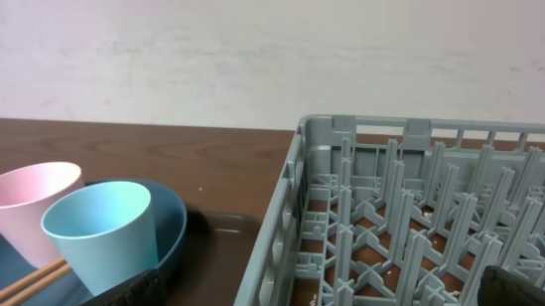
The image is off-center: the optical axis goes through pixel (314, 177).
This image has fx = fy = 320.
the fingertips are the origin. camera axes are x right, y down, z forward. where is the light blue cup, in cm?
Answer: (-19.3, 0.7, 18.9)
